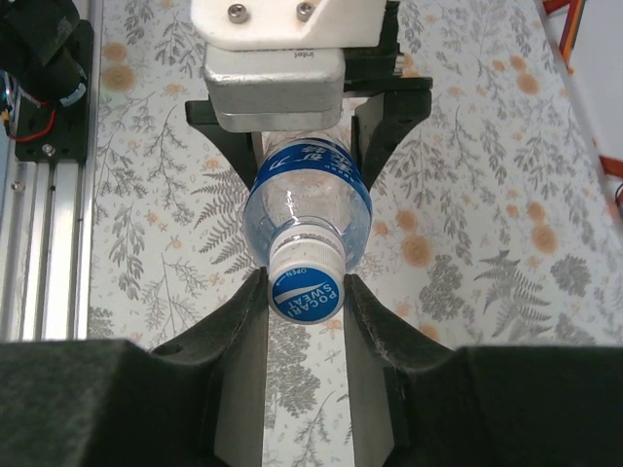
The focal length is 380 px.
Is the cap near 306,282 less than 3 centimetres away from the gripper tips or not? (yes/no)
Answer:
yes
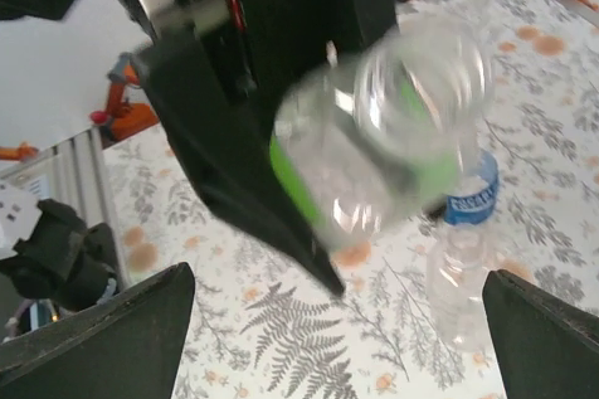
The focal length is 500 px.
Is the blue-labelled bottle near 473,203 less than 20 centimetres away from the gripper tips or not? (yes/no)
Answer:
no
